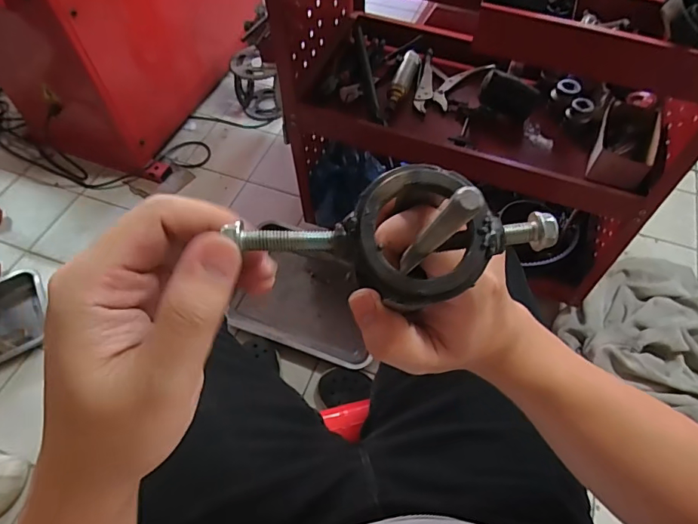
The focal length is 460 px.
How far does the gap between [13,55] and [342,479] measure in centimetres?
116.4

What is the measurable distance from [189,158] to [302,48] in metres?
0.585

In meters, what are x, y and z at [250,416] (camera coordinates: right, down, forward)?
(-0.097, 0.154, 0.468)

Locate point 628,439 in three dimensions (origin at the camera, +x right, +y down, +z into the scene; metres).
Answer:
(0.161, 0.102, 0.260)

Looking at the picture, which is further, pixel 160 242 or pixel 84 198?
pixel 84 198

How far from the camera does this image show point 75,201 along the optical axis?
1.238 m

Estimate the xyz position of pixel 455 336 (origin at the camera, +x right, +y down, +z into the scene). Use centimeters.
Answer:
(5.0, 3.5, 21.4)

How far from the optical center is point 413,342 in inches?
8.21

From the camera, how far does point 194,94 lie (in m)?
1.426

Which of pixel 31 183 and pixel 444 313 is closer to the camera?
pixel 444 313

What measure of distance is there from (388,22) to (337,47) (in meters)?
0.122

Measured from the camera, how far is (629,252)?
111.8 centimetres

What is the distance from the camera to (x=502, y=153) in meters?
0.876

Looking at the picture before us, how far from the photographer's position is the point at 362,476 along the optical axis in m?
0.403

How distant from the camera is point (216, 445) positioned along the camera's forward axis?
15.09 inches

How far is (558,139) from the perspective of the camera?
866mm

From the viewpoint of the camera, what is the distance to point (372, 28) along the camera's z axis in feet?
3.236

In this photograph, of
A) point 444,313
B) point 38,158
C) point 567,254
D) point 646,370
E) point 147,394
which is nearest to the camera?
point 147,394

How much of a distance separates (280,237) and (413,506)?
30.4 cm

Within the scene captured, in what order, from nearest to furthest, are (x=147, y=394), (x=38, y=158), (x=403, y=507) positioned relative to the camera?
(x=147, y=394) < (x=403, y=507) < (x=38, y=158)

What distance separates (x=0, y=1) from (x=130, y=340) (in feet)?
3.415

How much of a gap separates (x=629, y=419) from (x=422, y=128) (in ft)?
2.255

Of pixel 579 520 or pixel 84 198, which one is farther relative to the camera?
pixel 84 198
